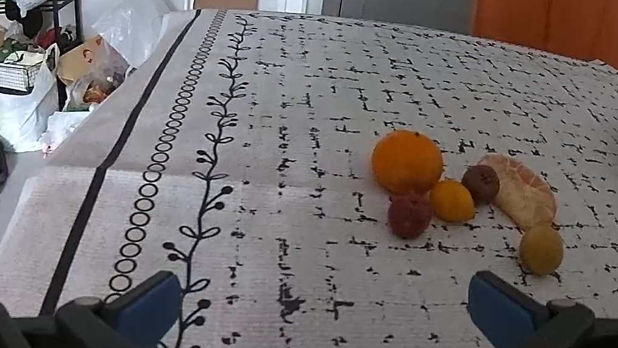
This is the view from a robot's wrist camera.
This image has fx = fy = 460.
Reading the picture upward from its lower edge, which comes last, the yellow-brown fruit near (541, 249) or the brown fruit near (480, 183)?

the brown fruit

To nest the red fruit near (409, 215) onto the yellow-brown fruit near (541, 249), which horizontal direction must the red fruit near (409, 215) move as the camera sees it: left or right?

right

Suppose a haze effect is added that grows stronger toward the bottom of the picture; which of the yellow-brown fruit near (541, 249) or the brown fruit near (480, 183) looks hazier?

the yellow-brown fruit

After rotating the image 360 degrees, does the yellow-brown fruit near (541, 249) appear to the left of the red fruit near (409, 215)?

no

